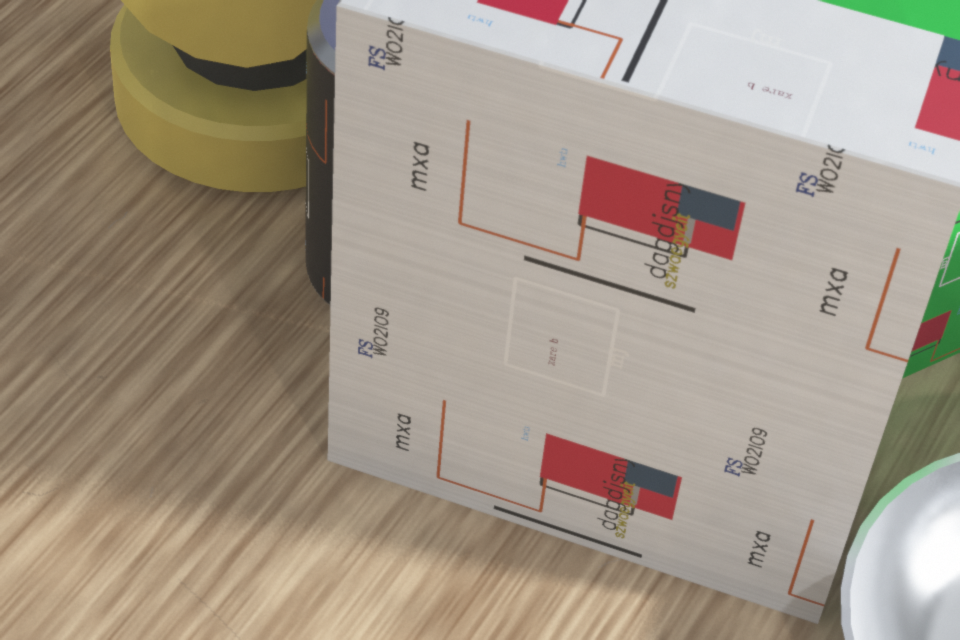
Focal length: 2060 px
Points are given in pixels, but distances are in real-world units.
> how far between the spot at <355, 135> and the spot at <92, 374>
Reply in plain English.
The distance of the spot at <355, 135> from the spot at <92, 374> is about 18.6 centimetres.
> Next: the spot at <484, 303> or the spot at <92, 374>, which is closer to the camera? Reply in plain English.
Between the spot at <484, 303> and the spot at <92, 374>, the one more in the foreground is the spot at <484, 303>.
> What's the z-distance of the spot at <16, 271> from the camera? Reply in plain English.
Measured from the camera, the spot at <16, 271> is 76.4 centimetres away.
